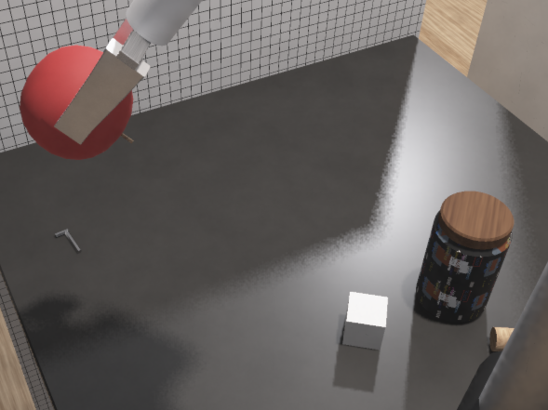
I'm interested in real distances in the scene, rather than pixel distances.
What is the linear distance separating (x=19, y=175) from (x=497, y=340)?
0.599 m

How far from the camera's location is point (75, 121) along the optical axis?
480 mm

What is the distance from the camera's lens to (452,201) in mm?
744

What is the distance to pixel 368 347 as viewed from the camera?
765 mm

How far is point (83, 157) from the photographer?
0.523 metres

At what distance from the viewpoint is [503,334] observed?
2.477 feet

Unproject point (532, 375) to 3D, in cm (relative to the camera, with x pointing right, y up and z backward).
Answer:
(14.1, -9.3, -41.1)

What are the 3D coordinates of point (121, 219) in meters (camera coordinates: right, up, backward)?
(-0.181, -0.018, -0.886)

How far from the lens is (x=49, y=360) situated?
73.8 centimetres

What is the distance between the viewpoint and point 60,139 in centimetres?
50.3

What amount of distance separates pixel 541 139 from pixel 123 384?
649 mm

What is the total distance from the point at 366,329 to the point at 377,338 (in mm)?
18

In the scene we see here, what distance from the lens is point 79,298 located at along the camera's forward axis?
797 mm

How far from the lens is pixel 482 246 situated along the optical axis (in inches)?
28.09

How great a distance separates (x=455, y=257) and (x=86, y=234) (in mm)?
416

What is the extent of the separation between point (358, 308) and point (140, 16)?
1.366ft

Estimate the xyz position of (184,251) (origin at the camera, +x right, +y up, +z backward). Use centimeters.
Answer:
(-10.2, -5.3, -85.3)
